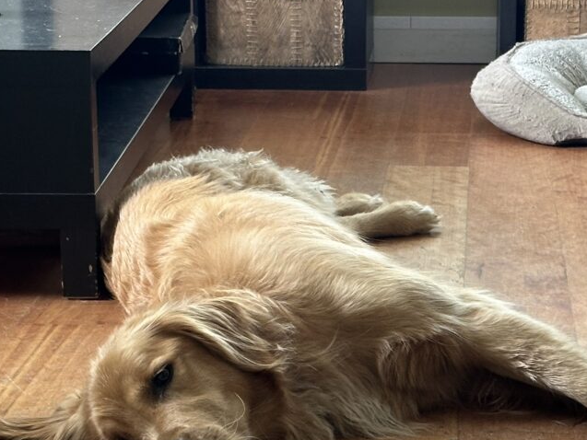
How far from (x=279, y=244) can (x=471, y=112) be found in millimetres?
2044

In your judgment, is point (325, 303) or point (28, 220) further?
point (28, 220)

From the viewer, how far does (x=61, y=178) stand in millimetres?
2309

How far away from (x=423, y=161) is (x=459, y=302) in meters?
1.44

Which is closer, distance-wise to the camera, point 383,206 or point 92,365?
point 92,365

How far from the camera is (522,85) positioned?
10.8 ft

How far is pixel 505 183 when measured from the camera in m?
2.99

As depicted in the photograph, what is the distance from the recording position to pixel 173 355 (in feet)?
5.24

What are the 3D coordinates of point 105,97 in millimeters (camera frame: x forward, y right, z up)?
(3051, -460, 301)

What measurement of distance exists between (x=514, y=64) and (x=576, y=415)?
176 centimetres

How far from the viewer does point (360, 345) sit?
1753 mm

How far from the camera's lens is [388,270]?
6.00 feet

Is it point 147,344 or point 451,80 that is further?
point 451,80

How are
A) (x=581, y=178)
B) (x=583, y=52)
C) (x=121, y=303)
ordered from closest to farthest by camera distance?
(x=121, y=303) < (x=581, y=178) < (x=583, y=52)

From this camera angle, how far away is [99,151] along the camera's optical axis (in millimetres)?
2545

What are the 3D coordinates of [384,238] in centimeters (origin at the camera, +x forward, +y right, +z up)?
(262, 19, -4)

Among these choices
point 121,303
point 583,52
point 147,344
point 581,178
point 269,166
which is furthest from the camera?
point 583,52

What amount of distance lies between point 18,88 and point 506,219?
1.10m

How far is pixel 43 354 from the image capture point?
6.92 ft

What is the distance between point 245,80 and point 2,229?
1.75 meters

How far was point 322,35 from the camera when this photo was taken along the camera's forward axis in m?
4.06

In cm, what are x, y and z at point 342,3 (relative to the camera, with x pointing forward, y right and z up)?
(402, 16, 70)

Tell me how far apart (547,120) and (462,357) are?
62.4 inches
